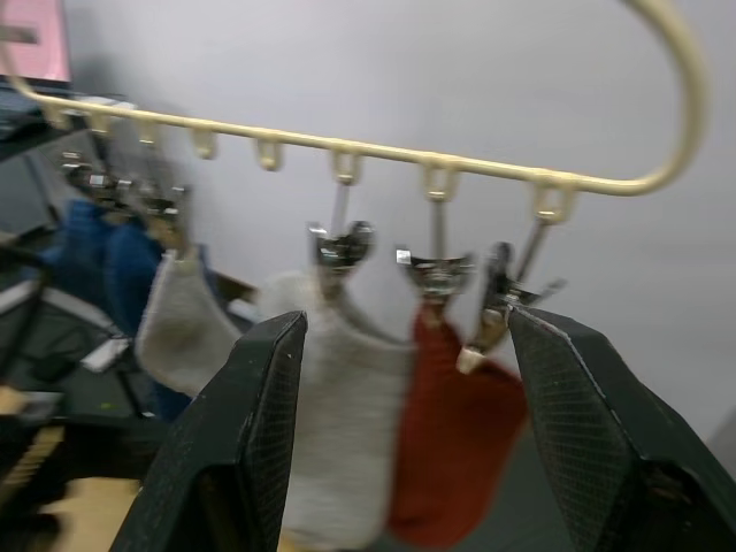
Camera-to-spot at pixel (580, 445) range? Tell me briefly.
About 7.1 cm.

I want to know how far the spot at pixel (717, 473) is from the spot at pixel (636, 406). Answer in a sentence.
It's about 1.2 cm.

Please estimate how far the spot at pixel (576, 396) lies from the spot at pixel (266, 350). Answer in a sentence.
That's roughly 5.3 cm.

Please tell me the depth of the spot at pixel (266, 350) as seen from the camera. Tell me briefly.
Maybe 7.9 cm.

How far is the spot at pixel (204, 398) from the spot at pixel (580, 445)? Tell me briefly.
6.0 cm

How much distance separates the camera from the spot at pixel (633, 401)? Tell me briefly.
Estimated at 6.7 cm.

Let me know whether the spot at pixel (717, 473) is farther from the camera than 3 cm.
Yes

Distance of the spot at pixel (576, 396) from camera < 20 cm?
Yes

